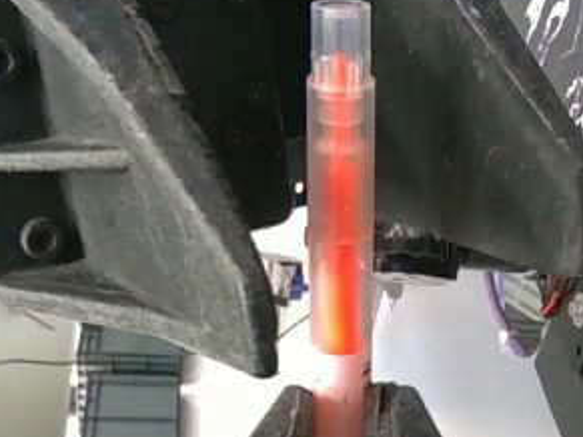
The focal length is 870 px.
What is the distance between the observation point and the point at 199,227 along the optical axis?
103 millimetres

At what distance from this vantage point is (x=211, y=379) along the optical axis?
9.404 feet

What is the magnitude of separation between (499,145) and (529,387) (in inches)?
17.86

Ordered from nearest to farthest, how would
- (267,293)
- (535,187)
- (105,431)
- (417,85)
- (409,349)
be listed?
(267,293) < (535,187) < (417,85) < (409,349) < (105,431)

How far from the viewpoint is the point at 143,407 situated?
2796mm

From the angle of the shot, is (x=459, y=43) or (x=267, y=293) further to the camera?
(x=459, y=43)

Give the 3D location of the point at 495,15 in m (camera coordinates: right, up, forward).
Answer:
(0.031, 0.031, 0.133)

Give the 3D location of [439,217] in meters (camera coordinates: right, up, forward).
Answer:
(0.026, 0.000, 0.147)

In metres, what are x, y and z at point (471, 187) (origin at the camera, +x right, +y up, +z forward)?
(0.029, 0.005, 0.136)

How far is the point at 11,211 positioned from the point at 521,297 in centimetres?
46.1

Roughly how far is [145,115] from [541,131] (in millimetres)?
53

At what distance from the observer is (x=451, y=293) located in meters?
0.727

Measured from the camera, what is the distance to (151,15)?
16.7cm

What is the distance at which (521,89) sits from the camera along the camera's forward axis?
12.2cm

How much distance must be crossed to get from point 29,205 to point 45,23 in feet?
0.138

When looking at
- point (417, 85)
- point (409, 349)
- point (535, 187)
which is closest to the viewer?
point (535, 187)

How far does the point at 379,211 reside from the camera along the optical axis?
0.549 ft

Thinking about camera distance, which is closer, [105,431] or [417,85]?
[417,85]

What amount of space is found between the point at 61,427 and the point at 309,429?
3.229 feet

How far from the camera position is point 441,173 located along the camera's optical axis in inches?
5.64

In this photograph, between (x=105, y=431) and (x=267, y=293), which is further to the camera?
(x=105, y=431)

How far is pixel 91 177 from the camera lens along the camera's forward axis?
0.458ft
